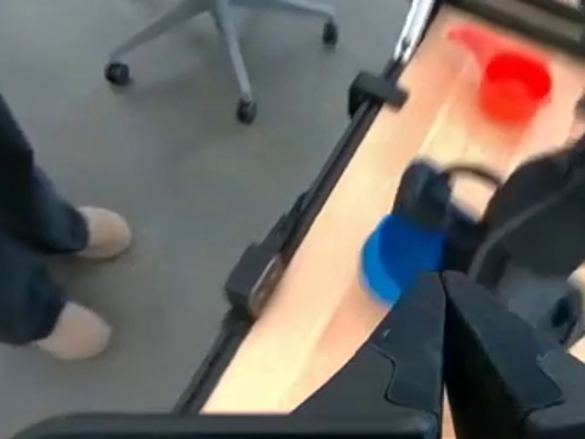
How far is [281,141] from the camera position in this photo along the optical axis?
5.193ft

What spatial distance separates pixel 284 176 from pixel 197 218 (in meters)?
0.25

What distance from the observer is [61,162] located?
156.8cm

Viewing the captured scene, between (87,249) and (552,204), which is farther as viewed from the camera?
(87,249)

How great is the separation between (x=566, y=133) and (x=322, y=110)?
1.09m

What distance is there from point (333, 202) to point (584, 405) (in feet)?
1.63

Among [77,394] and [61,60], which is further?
[61,60]

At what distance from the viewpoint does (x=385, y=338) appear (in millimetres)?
76

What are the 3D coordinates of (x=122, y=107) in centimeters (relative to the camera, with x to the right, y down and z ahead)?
(-45.7, -31.1, 164.5)

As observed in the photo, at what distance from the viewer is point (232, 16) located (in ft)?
5.89

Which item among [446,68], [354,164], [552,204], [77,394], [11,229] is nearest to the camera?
[552,204]

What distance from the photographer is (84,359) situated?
134.5 cm

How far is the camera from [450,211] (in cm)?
38.1

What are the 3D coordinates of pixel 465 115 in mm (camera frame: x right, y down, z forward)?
(190, -113, 593)

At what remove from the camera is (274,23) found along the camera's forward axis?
70.10 inches

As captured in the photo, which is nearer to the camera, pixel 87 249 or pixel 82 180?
pixel 87 249

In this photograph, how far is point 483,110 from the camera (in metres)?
0.59

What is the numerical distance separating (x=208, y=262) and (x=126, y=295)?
0.20 meters

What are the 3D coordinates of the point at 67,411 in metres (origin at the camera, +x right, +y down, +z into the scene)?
(-0.465, 0.405, 1.299)

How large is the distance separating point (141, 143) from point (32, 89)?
1.174 feet

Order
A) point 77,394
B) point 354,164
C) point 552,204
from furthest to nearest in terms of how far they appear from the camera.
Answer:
point 77,394 → point 354,164 → point 552,204

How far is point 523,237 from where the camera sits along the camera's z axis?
28.5 cm

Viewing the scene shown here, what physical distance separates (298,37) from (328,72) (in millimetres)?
164
